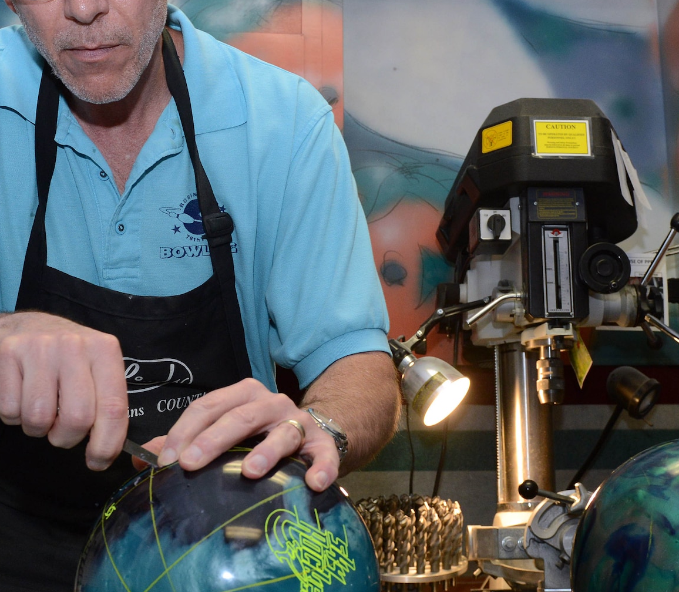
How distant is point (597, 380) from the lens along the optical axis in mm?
3060

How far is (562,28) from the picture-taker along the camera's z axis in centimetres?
335

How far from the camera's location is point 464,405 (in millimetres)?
3008

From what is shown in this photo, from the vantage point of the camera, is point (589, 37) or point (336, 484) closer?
point (336, 484)

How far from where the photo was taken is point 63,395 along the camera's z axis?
0.82 metres

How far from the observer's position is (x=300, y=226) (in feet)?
4.56

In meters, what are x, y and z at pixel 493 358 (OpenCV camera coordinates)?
(0.43, 0.18, 2.83)

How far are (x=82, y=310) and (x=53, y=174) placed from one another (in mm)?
198

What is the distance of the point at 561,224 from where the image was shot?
2.27m

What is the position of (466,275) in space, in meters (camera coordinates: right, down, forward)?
(0.33, -0.05, 2.61)

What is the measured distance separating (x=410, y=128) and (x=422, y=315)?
0.64 meters

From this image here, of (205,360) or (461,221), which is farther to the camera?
(461,221)

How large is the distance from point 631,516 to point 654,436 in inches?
91.1

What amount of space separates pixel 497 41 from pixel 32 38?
226cm

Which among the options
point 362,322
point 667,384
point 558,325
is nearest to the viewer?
point 362,322

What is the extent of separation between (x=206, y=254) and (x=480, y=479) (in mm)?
1839

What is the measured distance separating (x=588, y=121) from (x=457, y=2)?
1.18 meters

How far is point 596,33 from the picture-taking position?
335 centimetres

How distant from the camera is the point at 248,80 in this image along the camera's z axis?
1.47 m

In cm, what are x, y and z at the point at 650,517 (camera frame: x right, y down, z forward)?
(28, 20, 90)

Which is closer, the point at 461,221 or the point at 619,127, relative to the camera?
the point at 461,221

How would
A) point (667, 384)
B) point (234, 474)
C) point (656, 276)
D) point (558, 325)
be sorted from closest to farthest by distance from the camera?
point (234, 474), point (558, 325), point (656, 276), point (667, 384)

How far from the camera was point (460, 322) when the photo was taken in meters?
2.53
